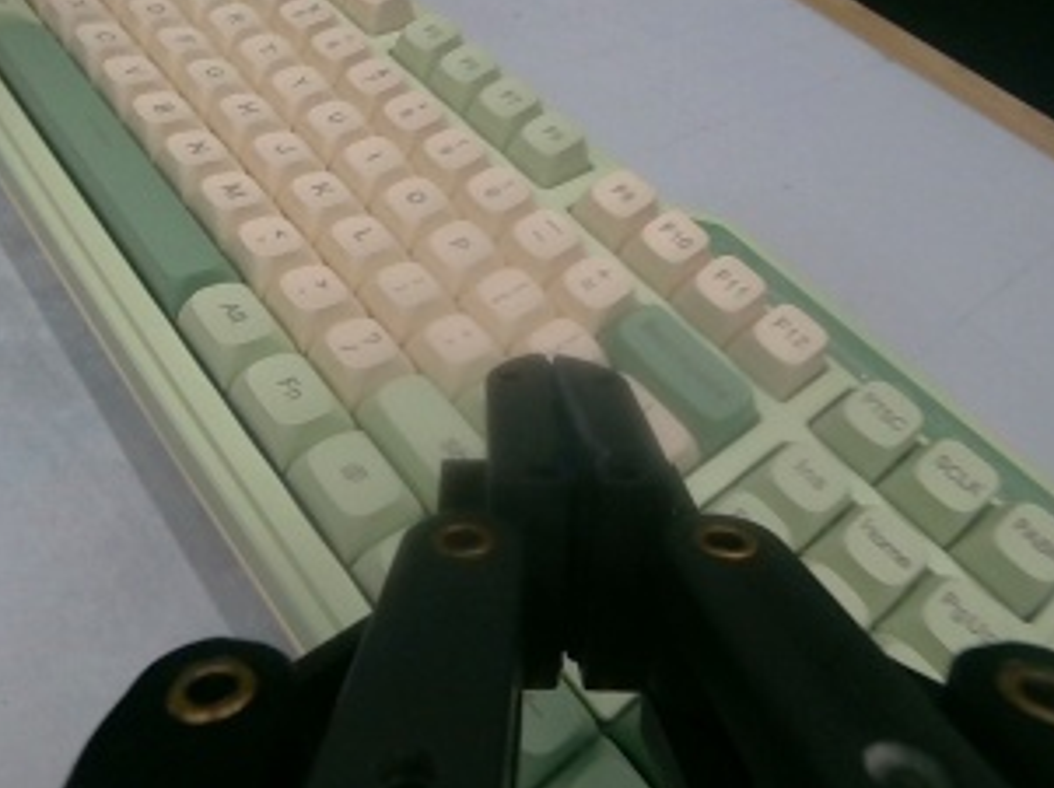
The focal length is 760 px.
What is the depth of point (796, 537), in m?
0.153
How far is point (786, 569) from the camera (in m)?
0.069
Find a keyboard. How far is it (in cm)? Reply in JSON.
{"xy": [334, 218], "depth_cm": 18.7}
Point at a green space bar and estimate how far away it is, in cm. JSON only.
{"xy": [176, 260], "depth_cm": 16.9}
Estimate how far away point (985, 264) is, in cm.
28.2
